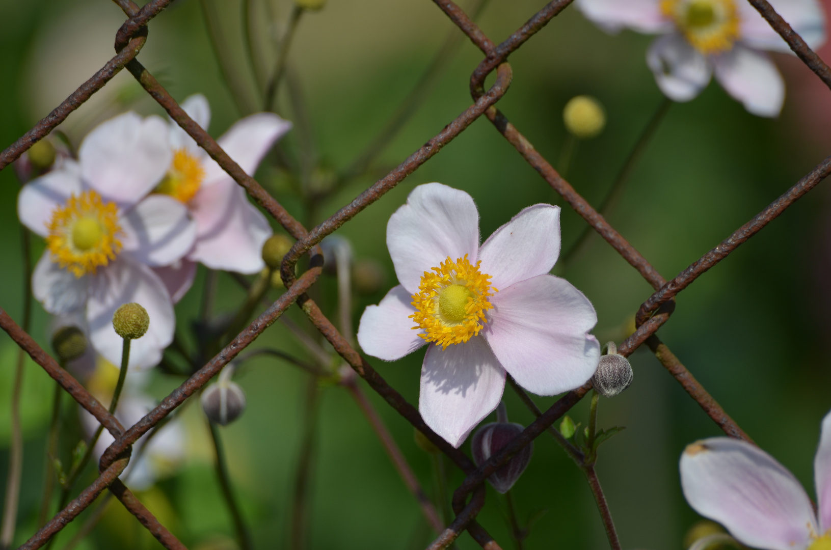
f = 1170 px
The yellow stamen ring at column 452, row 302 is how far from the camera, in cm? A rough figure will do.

26 centimetres

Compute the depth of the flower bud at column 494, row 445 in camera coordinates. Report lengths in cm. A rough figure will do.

25 centimetres

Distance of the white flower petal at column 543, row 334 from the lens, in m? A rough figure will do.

0.25 metres

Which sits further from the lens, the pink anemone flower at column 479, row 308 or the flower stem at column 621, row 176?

The flower stem

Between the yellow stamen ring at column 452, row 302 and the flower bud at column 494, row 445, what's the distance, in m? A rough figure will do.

0.03 metres

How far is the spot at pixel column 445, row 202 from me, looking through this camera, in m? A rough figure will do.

0.26 metres

